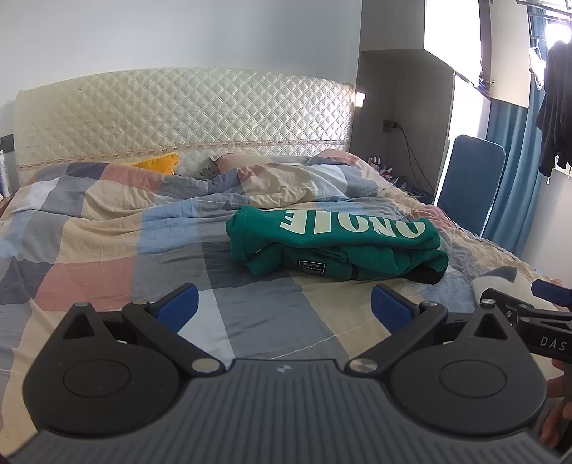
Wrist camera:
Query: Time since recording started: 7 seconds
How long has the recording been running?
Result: 7 seconds
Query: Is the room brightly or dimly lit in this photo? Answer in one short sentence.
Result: The room is brightly lit.
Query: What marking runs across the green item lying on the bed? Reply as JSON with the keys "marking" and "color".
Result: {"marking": "large lettering", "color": "white"}
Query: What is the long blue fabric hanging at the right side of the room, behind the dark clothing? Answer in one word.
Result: Curtain
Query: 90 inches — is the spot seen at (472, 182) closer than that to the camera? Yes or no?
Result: Yes
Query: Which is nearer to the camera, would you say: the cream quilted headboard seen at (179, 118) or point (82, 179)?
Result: point (82, 179)
